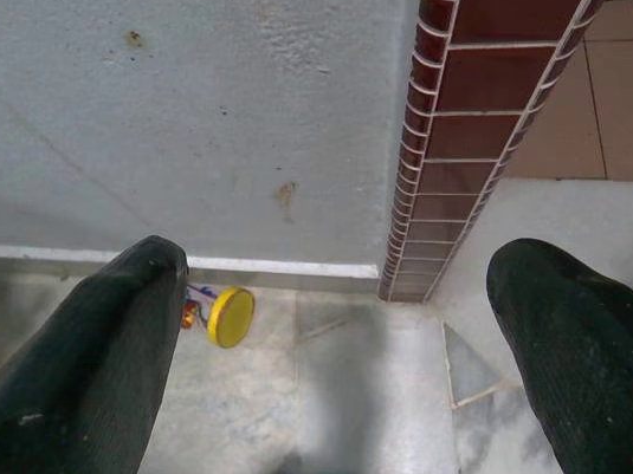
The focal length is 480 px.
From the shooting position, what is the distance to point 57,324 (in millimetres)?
65

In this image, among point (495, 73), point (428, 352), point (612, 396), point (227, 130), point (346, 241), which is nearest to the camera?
point (612, 396)

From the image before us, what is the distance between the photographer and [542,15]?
18.9 cm

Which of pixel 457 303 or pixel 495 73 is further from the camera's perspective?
pixel 457 303

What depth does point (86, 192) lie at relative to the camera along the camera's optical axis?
0.47 m

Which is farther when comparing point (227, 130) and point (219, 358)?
point (219, 358)

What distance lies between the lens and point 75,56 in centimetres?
28.0

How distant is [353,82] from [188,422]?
0.55 meters

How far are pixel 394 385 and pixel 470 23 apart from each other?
0.55 meters

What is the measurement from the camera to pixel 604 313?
0.07 metres

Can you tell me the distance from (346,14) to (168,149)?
0.645 ft

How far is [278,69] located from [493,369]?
53.4 centimetres

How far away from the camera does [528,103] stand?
0.24 meters

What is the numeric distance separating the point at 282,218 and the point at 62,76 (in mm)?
242

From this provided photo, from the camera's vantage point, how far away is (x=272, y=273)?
647 mm

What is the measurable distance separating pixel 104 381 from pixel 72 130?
0.35 m

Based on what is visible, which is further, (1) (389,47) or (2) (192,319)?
(2) (192,319)

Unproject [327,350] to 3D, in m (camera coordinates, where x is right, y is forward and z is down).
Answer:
(0.015, 0.676, 0.160)

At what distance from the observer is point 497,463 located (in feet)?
2.01

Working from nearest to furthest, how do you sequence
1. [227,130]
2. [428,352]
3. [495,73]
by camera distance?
[495,73]
[227,130]
[428,352]

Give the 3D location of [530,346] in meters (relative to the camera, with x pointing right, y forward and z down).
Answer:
(0.039, 0.088, 0.020)

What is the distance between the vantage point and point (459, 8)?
18.6 cm

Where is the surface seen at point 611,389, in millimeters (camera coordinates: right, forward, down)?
(40, 66, 21)
